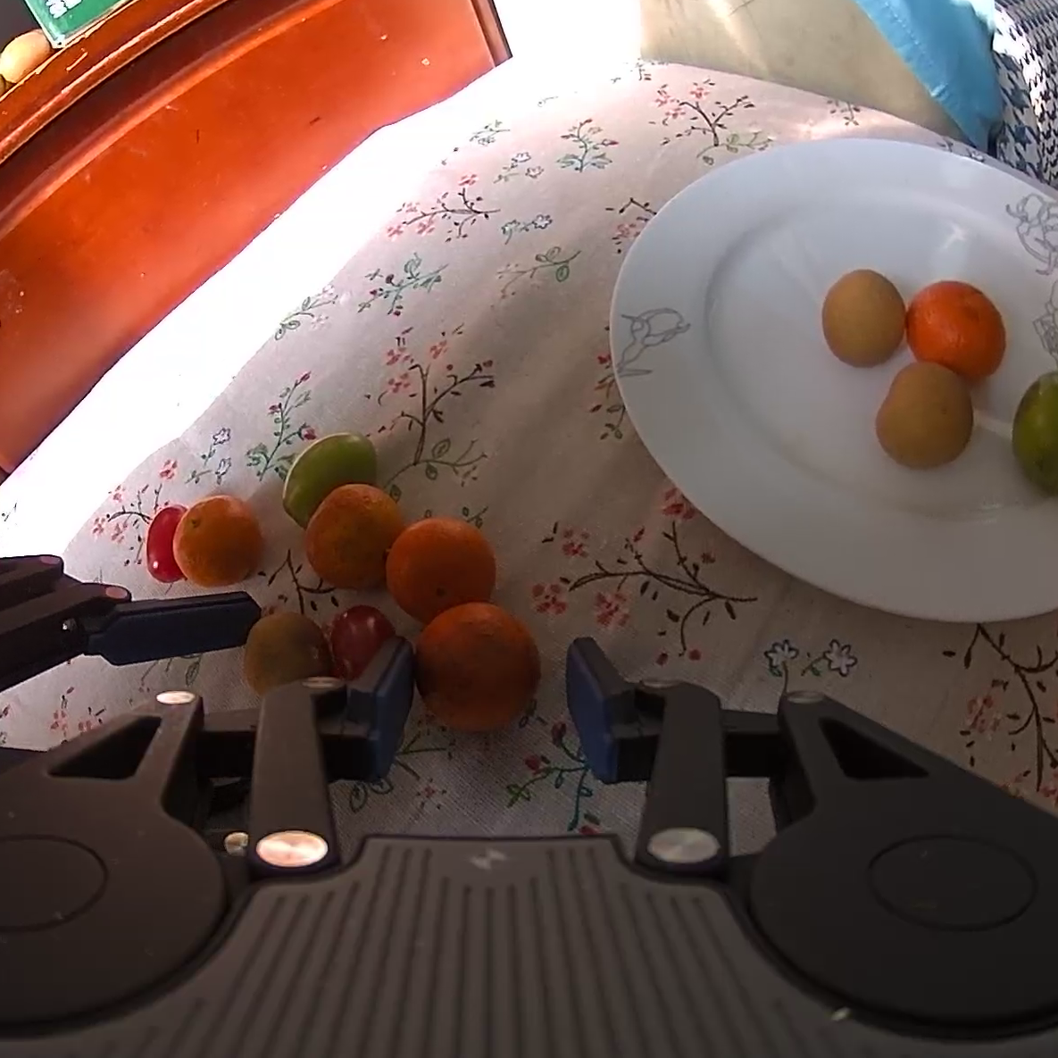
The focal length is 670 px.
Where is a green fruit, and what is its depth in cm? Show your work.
Pixel: (344, 459)
Endpoints: (283, 500), (373, 446)
Apparent size = √((373 − 283)² + (500 − 446)²) = 105 px
Physical size ≈ 3.5 cm
Depth = focal length × physical size / apparent size = 670 × 3.5 / 105 = 22.3 cm
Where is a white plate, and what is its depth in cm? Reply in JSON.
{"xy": [736, 395], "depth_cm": 18.9}
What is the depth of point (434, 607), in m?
0.17
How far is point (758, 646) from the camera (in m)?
0.15
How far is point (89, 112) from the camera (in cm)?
26.2
